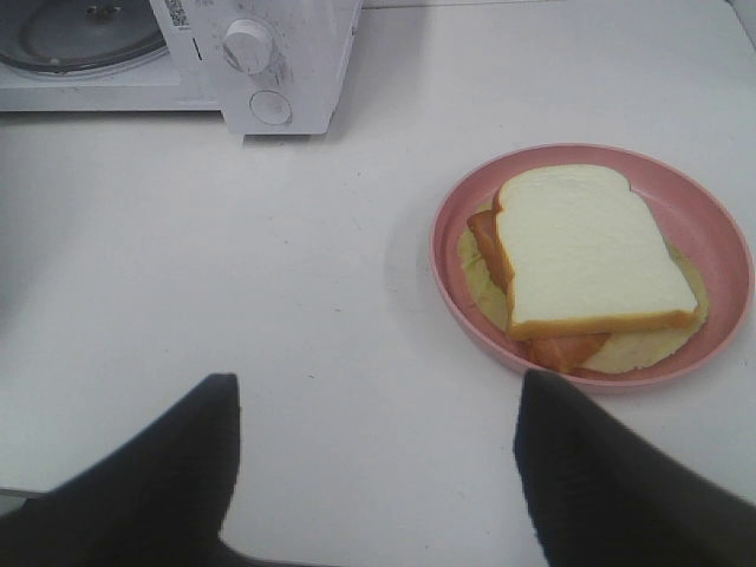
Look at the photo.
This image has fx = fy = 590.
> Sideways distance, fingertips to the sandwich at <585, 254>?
right: 13.6 centimeters
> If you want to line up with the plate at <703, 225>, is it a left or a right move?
right
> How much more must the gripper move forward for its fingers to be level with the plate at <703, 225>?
29.7 centimeters
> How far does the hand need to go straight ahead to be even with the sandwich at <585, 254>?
24.8 centimeters
